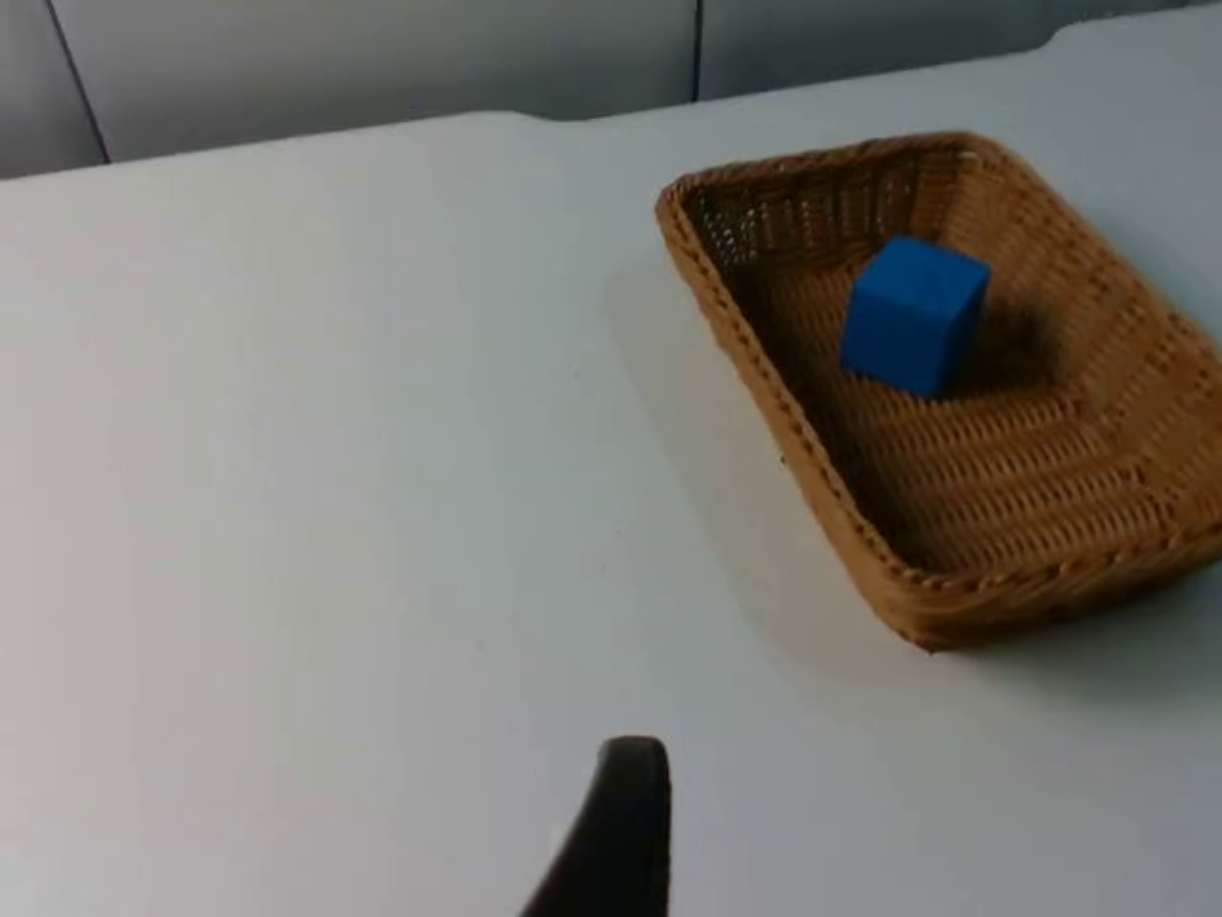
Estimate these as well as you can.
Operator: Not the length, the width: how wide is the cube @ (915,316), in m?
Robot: 0.062
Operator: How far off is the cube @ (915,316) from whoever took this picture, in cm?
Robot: 54.8
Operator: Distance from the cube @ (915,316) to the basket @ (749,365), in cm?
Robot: 9.0
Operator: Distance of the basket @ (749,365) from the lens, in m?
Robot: 0.518
